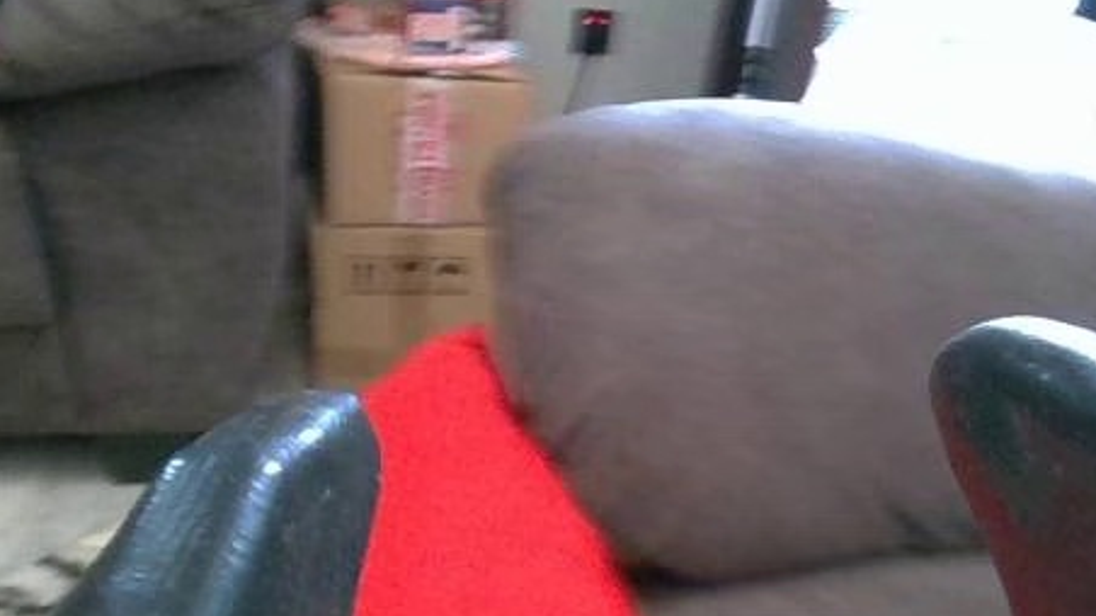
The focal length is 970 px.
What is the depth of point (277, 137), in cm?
90.1
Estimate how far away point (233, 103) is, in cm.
86.8
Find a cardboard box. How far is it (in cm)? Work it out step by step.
Position in the image: (413, 146)
Edge pixels: (425, 76), (425, 224)
Size in the image = 224 - 76 = 148 px
Actual size ≈ 16.7 cm
Depth = focal length × actual size / size in the image = 970 × 16.7 / 148 = 109.5 cm
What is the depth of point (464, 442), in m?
0.419
